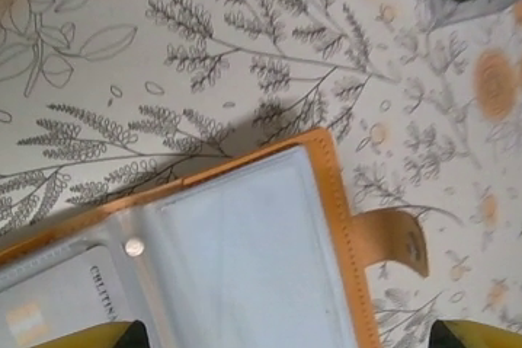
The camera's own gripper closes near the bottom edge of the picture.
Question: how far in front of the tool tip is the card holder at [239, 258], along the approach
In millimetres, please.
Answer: Approximately 84 mm.

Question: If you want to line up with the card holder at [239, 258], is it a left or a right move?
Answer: left

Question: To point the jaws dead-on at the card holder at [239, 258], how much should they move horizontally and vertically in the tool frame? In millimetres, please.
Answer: 15 mm to the left, 46 mm down.

